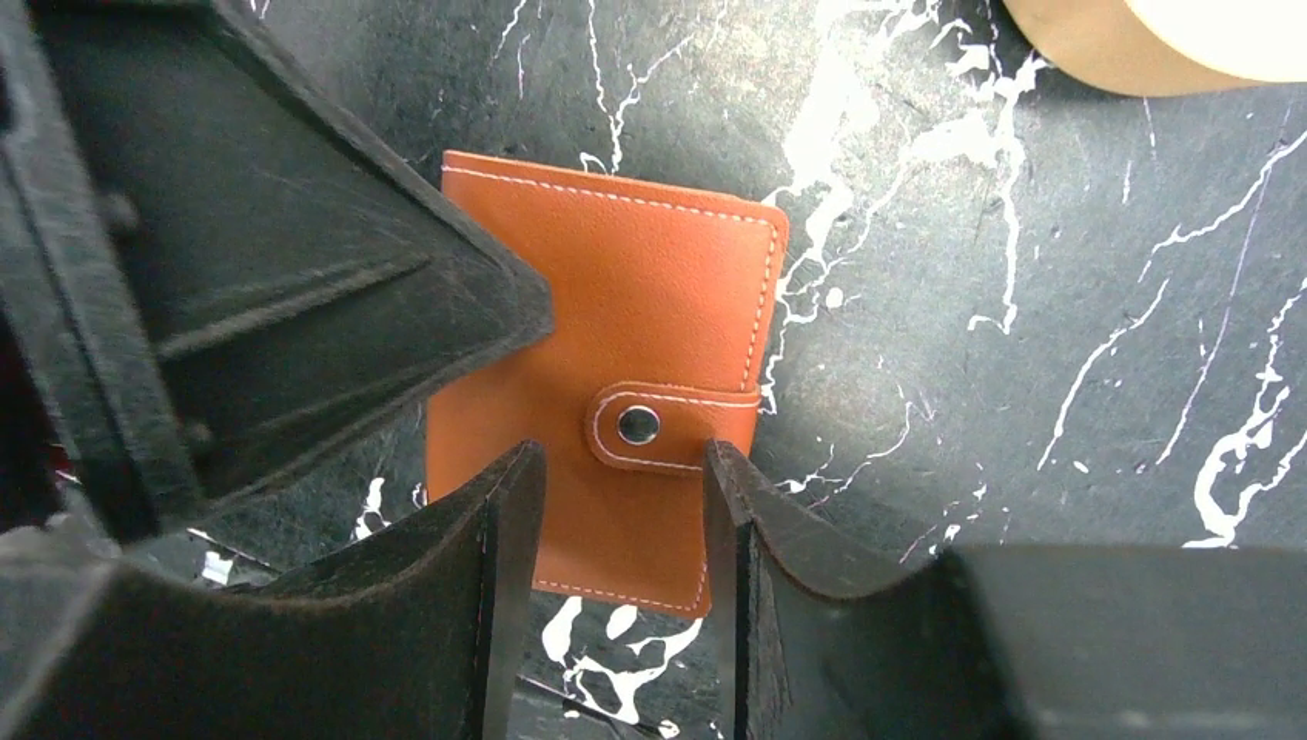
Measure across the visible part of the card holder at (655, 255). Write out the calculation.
Actual size ≈ 10.3 cm
Edge pixels: (548, 589), (619, 179)
Size in pixels = sqrt((619 - 548)^2 + (589 - 179)^2) = 416 px
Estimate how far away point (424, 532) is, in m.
0.093
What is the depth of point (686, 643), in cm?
19.8
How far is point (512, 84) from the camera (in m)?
0.156
